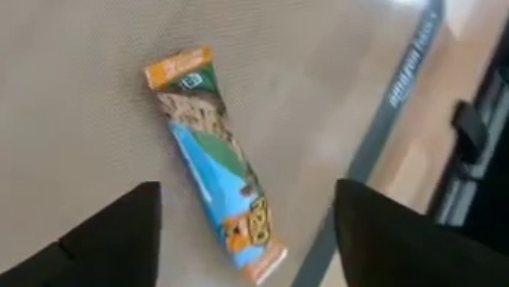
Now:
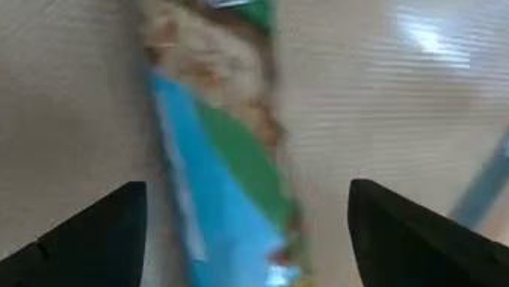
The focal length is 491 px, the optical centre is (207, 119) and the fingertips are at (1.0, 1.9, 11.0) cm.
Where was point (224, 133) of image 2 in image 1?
[207, 141]
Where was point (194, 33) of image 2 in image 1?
[183, 103]
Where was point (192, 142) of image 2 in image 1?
[192, 148]
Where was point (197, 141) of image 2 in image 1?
[195, 147]
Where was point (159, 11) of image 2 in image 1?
[166, 97]
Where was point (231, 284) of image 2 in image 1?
[227, 209]
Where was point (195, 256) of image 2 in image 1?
[206, 199]
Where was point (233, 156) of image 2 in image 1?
[213, 150]
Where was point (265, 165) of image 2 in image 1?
[229, 150]
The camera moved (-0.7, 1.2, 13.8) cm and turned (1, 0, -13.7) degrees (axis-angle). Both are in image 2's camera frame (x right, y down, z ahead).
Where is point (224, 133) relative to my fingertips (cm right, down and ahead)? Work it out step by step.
Match in image 1: (207, 141)
Lens distortion: small
Without the rotation = (207, 141) rotated by (-1, 0, 13.7) degrees = (201, 149)
Parallax in x = 201 - 224 = -23 px
Pixels from centre = 201 - 207 = -6 px
Depth = (focal length * move right - pixels from centre * move ahead) / parallax = (491 * (-0.7) - (-6) * 13.8) / (-23) = (-343.7 - (-82.8)) / (-23) = -260.9 / (-23) = 11.3 cm
Right of the camera = (x - centre x) * depth / focal length = (224 - 207) * 11.3 / 491 = 0.4 cm
Down from the camera = (y - centre y) * depth / focal length = (133 - 119) * 11.3 / 491 = 0.3 cm
Offset = (right, down, depth) - fingertips = (0.4, 0.3, 11.3) - (1.0, 1.9, 11.0) = (-0.6, -1.6, 0.3) cm
Would the fingertips close on that exact spot? maybe
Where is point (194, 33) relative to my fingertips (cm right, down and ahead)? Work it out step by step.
Match in image 1: (183, 103)
Lens distortion: small
Without the rotation = (183, 103) rotated by (-1, 0, 13.7) degrees = (186, 106)
Parallax in y = 106 - 33 = 73 px
Pixels from centre = 106 - 119 = -13 px
Depth = (focal length * move down - pixels from centre * move ahead) / parallax = (491 * 1.2 - (-13) * 13.8) / 73 = (589.2 - (-179.4)) / 73 = 768.6 / 73 = 10.5 cm
Right of the camera = (x - centre x) * depth / focal length = (194 - 207) * 10.5 / 491 = -0.3 cm
Down from the camera = (y - centre y) * depth / focal length = (33 - 119) * 10.5 / 491 = -1.8 cm
Offset = (right, down, depth) - fingertips = (-0.3, -1.8, 10.5) - (1.0, 1.9, 11.0) = (-1.3, -3.7, -0.5) cm
Would the fingertips close on that exact spot? no
